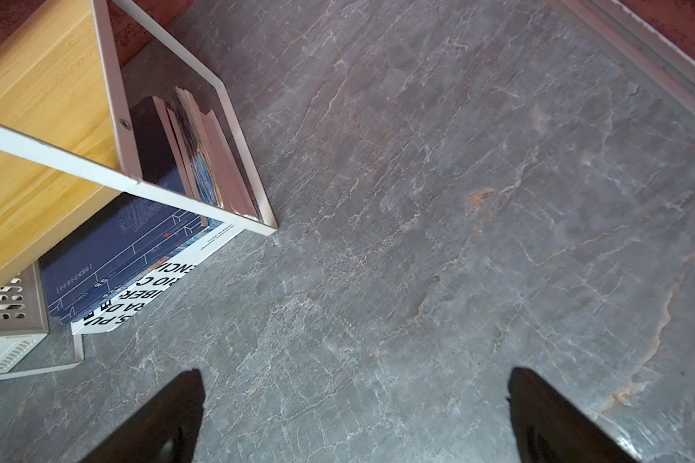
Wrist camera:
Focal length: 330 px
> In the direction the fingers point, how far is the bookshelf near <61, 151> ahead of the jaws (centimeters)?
8.3cm
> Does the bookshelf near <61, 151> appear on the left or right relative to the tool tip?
Left
